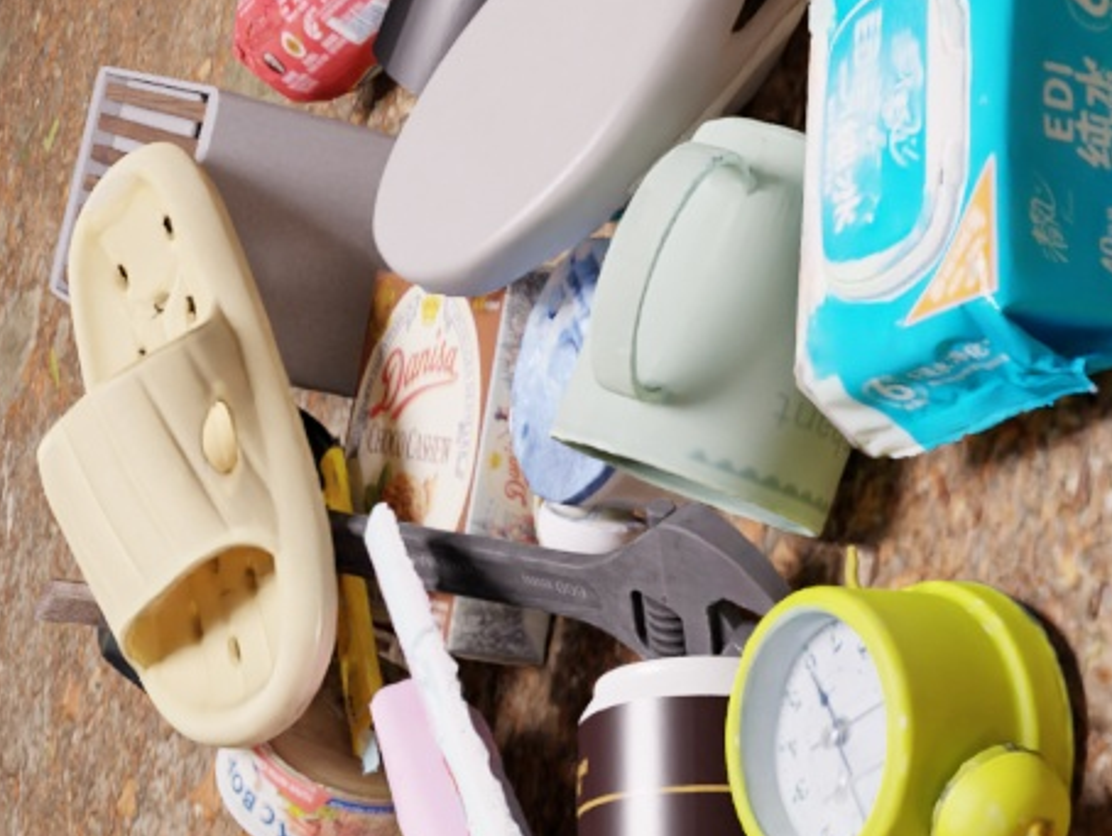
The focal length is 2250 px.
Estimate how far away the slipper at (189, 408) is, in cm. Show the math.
Edges: (94, 190), (276, 739)
Actual span across the view ≈ 21.7 cm
Span in the image = √((276 - 94)² + (739 - 190)²) = 578 px
Distance from the camera = focal length · actual span / span in the image = 2250 · 21.7 / 578 = 84.5 cm
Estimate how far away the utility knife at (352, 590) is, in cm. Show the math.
Edges: (335, 441), (371, 773)
Actual span across the view ≈ 12.8 cm
Span in the image = √((371 - 335)² + (773 - 441)²) = 334 px
Distance from the camera = focal length · actual span / span in the image = 2250 · 12.8 / 334 = 86.2 cm
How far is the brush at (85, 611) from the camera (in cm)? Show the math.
Edges: (42, 592), (364, 589)
Actual span across the view ≈ 13.2 cm
Span in the image = √((364 - 42)² + (592 - 589)²) = 322 px
Distance from the camera = focal length · actual span / span in the image = 2250 · 13.2 / 322 = 92.2 cm
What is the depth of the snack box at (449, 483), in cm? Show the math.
Edges: (439, 294), (459, 658)
Actual span across the view ≈ 14.1 cm
Span in the image = √((459 - 439)² + (658 - 294)²) = 365 px
Distance from the camera = focal length · actual span / span in the image = 2250 · 14.1 / 365 = 86.9 cm
